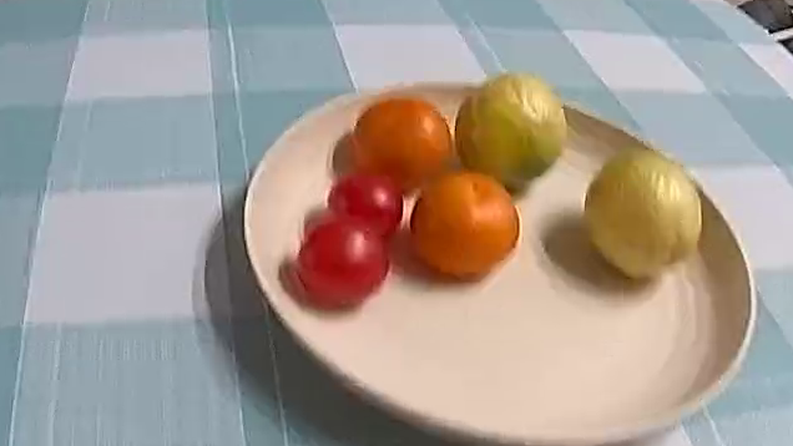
Which side edge of the image is the cream plate at (555, 351) not close to, left or right?
left
If the robot turns its camera a little to the left, does the cream plate at (555, 351) move toward the middle of the view?
no
